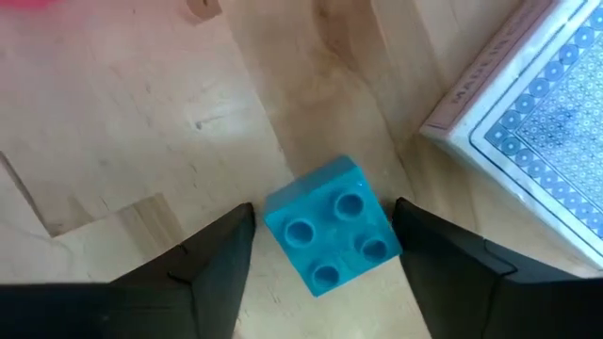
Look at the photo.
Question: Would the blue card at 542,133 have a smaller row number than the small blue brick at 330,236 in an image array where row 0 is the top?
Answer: Yes

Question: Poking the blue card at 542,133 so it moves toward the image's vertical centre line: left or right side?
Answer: Right

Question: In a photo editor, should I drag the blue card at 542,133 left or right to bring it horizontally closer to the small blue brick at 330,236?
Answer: Left

